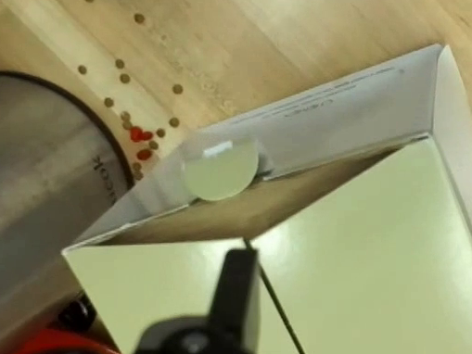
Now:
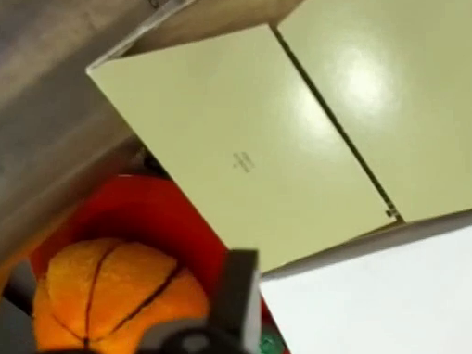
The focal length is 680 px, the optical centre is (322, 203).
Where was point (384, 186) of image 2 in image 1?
out of view
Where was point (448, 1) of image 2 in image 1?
[396, 245]
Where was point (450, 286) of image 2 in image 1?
out of view
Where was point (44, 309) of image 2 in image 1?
out of view
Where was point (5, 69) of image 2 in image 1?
out of view
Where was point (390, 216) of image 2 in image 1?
out of view
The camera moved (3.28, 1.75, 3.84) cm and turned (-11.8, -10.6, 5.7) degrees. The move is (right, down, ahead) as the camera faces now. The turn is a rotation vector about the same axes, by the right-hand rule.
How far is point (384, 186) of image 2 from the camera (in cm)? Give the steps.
In image 1: out of view, so can't triangulate
Estimated depth ≈ 23.4 cm
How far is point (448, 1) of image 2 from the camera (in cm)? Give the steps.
In image 1: (396, 245)
Lens distortion: small
With the camera's turn undone = (396, 245) rotated by (11.8, 10.6, -5.7) degrees = (526, 88)
Shift in y = 88 − 1 = 87 px
Pixels from centre = 88 − 203 = -115 px
Depth = (focal length × move down − pixels from centre × move ahead) / shift = (680 × 1.75 − (-115) × 3.84) / 87 = (1190 − (-441.6)) / 87 = 1631.6 / 87 = 18.8 cm
